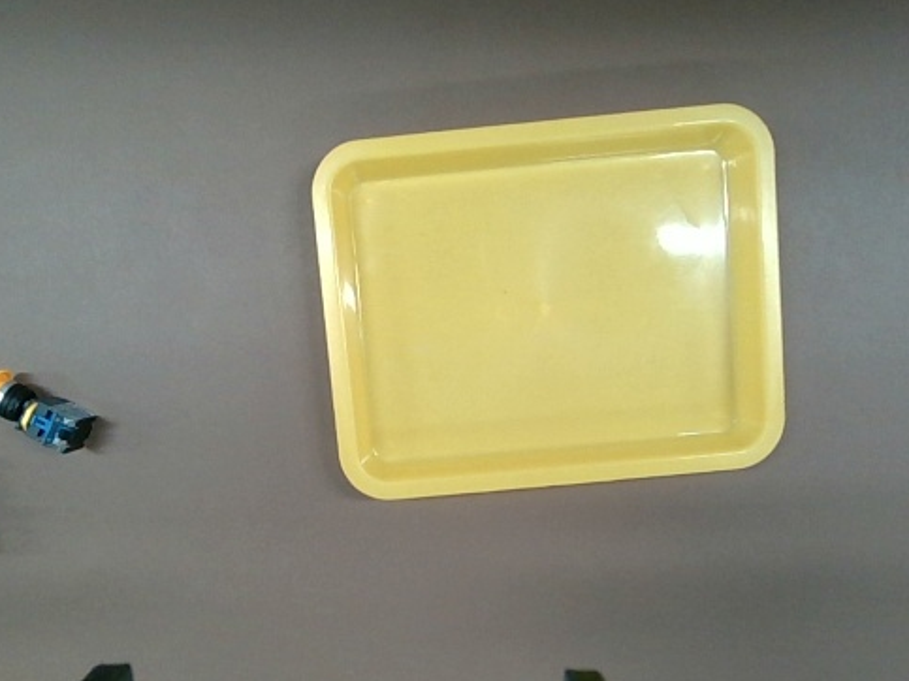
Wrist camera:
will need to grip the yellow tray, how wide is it 336 mm.
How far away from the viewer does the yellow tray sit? 558 mm.
